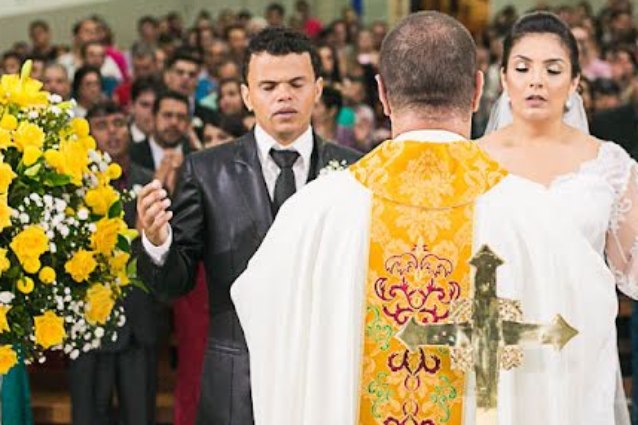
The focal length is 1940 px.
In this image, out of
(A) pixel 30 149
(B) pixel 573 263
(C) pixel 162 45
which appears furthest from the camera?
(C) pixel 162 45

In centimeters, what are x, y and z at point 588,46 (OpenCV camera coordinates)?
(210, -130, 1502)

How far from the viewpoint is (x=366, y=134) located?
475 inches

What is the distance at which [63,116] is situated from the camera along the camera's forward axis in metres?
5.27

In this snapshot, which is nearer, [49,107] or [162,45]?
[49,107]

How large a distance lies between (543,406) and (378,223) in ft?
1.82

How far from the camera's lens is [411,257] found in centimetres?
436

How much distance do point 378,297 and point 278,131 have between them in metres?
1.40

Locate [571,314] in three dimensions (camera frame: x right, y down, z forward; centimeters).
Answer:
(55, 22, 422)

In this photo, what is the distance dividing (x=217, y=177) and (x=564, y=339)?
215cm

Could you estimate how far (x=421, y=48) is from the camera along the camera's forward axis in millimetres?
4235

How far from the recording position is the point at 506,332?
370cm

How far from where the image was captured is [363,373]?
4367 mm

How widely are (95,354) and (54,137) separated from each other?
310cm

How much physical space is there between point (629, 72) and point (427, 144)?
10.6 metres

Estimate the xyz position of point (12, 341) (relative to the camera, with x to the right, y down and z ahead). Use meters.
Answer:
(-0.79, 0.33, 5.11)

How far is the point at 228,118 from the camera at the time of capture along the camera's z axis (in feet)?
32.9

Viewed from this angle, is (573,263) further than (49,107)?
No

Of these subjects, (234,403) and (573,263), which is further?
(234,403)

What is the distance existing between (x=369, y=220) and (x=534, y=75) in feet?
5.02

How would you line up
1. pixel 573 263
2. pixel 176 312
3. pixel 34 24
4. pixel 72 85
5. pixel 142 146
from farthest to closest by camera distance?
1. pixel 34 24
2. pixel 72 85
3. pixel 142 146
4. pixel 176 312
5. pixel 573 263

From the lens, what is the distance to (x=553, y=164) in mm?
5902

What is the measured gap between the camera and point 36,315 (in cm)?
511
